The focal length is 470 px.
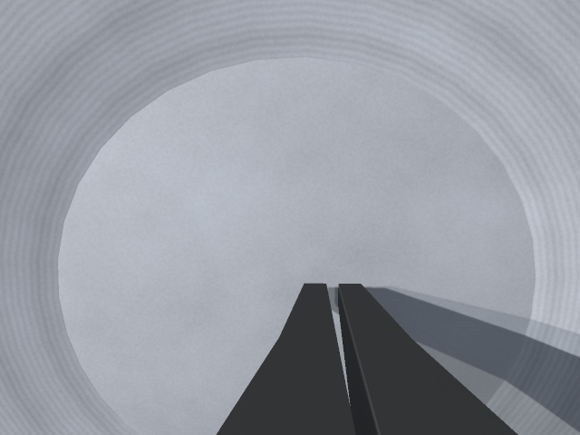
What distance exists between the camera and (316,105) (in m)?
0.12

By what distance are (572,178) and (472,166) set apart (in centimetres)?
2.6

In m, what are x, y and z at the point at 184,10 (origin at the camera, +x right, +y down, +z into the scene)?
(-0.025, -0.049, 0.112)

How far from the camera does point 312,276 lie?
13.9 centimetres

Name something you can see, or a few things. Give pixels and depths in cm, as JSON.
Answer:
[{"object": "plate", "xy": [280, 188], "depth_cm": 13.1}]

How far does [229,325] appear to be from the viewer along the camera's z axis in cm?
14.4

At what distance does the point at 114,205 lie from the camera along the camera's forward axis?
0.435 ft

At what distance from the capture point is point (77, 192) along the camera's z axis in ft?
0.43

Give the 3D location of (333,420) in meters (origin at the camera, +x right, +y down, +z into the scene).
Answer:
(0.006, 0.030, 0.069)

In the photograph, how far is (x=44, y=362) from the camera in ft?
0.48

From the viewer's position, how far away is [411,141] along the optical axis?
4.97 inches

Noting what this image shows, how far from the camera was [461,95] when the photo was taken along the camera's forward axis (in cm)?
12.1
